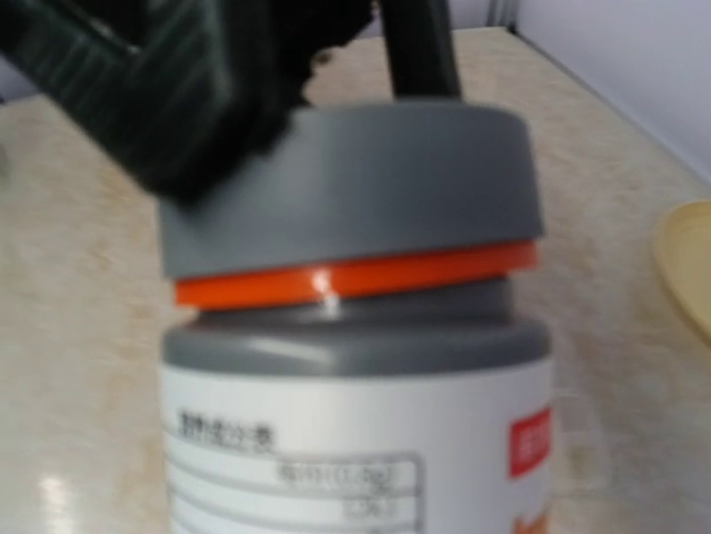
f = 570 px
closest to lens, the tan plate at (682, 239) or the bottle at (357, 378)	The bottle
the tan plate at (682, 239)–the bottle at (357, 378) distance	50.3cm
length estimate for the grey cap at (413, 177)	4.2cm
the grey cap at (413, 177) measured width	1.4cm
